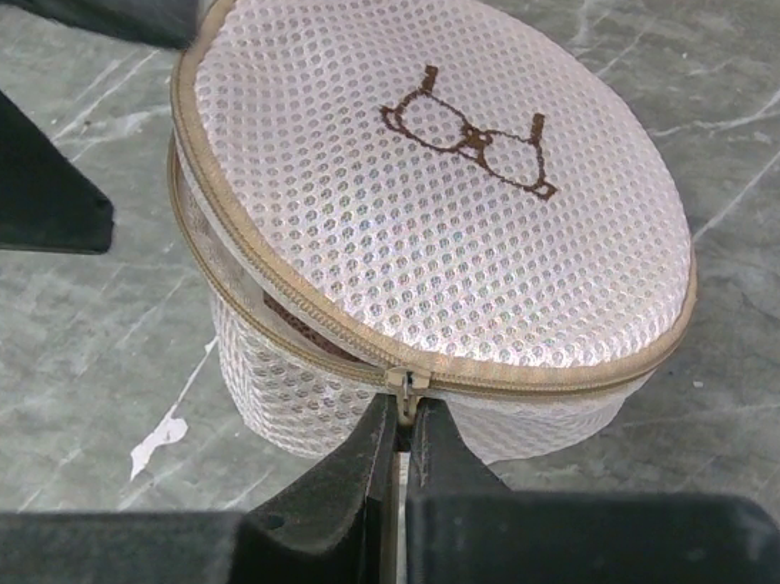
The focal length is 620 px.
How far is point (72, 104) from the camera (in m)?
0.347
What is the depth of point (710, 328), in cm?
28.2
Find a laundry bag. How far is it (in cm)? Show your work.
Location: (424, 195)
Opposite edges: (181, 227), (688, 227)
Size in the image = 688 − 181 = 507 px
True size ≈ 14.0 cm
Depth = focal length × true size ÷ size in the image = 620 × 14.0 ÷ 507 = 17.1 cm
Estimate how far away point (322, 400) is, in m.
0.162
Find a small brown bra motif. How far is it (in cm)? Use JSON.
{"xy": [504, 153], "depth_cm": 17.6}
